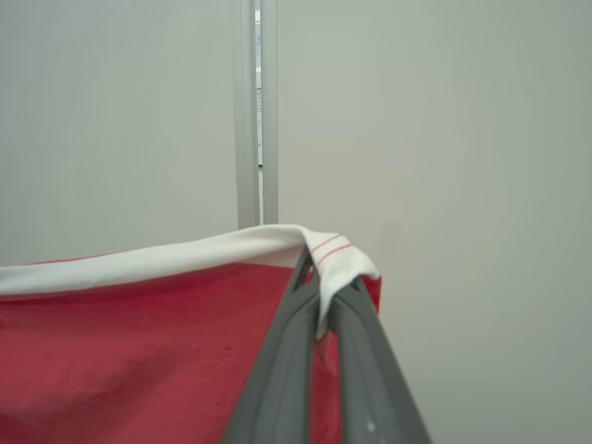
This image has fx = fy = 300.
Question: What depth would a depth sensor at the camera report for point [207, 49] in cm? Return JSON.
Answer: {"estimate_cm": 53.5}

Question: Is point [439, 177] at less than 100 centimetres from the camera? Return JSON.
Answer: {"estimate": true}

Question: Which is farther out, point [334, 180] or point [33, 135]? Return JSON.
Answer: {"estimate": "point [33, 135]"}

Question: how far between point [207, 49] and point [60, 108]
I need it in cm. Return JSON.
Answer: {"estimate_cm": 36.8}

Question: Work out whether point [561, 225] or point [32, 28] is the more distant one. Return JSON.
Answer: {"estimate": "point [32, 28]"}

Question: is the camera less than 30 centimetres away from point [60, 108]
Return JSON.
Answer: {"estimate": false}

